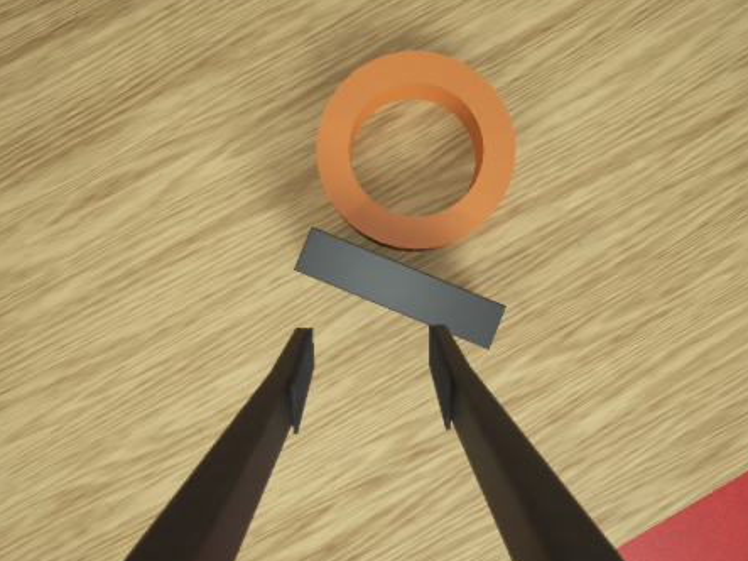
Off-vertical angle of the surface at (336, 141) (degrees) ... 90
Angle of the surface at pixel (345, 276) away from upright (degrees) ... 90
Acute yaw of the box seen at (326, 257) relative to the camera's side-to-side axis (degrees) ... 22
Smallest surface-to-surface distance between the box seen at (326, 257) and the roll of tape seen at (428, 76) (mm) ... 8
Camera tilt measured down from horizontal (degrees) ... 89
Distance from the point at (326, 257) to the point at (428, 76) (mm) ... 122
